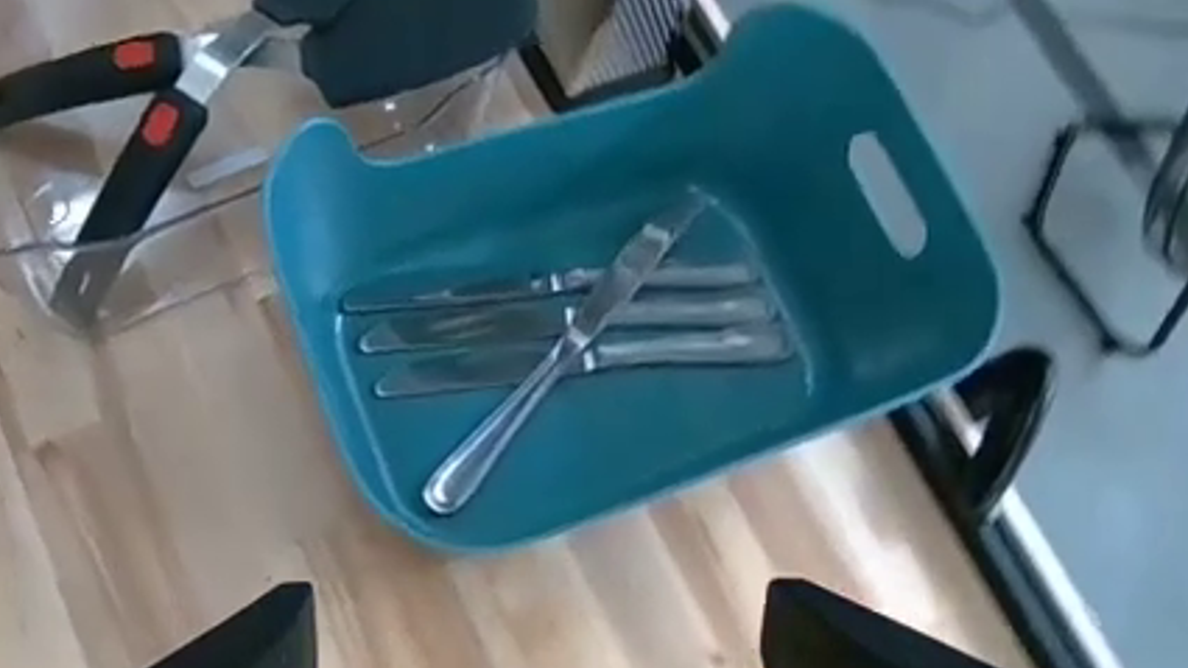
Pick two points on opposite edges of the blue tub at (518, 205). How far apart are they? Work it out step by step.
Real size ≈ 18.3 cm
Opposite edges: (576, 113), (707, 473)
Apparent size = √((707 - 576)² + (473 - 113)²) = 383 px
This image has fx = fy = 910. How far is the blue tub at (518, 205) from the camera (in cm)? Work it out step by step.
Depth = focal length × real size / apparent size = 910 × 18.3 / 383 = 43.5 cm
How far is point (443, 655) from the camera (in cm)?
41.7
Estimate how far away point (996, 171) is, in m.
1.60
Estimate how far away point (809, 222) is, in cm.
45.2
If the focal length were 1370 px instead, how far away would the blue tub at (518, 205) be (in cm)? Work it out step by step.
Depth = focal length × real size / apparent size = 1370 × 18.3 / 383 = 65.5 cm
